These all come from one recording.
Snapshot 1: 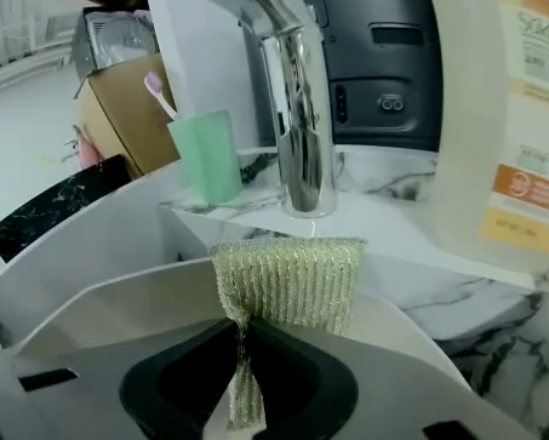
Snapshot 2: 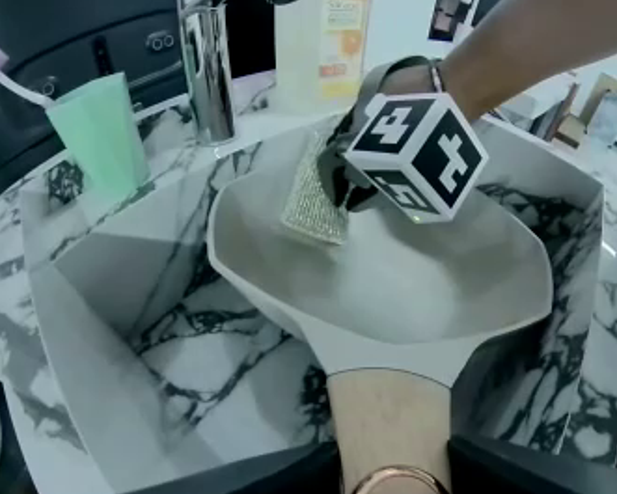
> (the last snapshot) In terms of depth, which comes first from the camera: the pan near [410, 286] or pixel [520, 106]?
pan near [410, 286]
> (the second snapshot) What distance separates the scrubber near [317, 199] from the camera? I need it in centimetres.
34.6
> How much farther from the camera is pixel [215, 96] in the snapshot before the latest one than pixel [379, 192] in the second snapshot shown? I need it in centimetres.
25.1
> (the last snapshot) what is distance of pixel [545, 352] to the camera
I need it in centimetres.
12.2
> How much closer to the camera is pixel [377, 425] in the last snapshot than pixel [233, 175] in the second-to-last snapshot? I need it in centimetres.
10.9
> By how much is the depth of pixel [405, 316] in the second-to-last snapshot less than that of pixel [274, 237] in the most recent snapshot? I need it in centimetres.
22.1
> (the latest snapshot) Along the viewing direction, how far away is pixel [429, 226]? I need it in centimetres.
34.9
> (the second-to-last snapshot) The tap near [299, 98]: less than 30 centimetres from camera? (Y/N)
Y
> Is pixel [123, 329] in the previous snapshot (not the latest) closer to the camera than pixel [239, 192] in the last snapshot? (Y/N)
Y
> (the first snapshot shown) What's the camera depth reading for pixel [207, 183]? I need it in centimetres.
18.5
